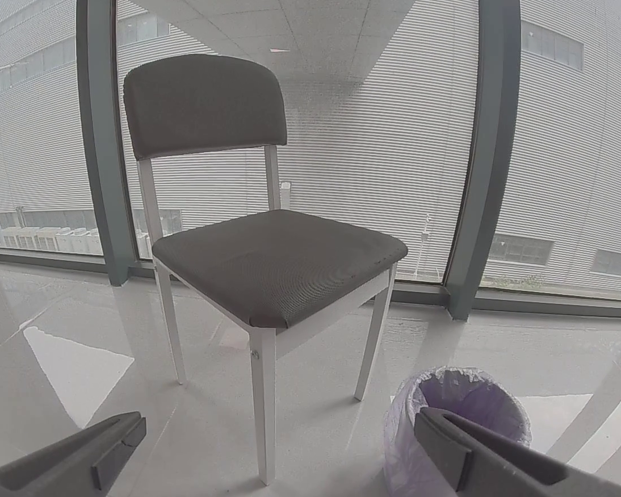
**Question:** Checking: how far is point (510, 57) from my camera right now in centimetres? Reply in plain English.
**Answer:** Maybe 72 centimeters.

**Question:** Checking: how far is point (402, 296) from my camera right now in centimetres? Reply in plain English.
**Answer:** Maybe 116 centimeters.

**Question:** Checking: how far is point (125, 479) from my camera right now in centimetres? Reply in plain English.
**Answer:** Maybe 44 centimeters.

**Question:** Checking: how far is point (450, 383) from my camera right now in centimetres? Reply in plain English.
**Answer:** Maybe 52 centimeters.

**Question:** Checking: how far is point (167, 69) from my camera right now in centimetres? Reply in plain English.
**Answer:** Maybe 47 centimeters.

**Question:** Checking: how far is point (174, 251) from my camera right now in centimetres? Reply in plain English.
**Answer:** Maybe 49 centimeters.

**Question:** Tell me how far it is between point (125, 479) and point (450, 383). In centimetres, please. Reply in plain English.
**Answer:** Best guess: 71 centimeters.

**Question:** Work out how far point (167, 69) is from point (510, 57). In centimetres, please. Reply in plain English.
**Answer:** Close to 94 centimeters.

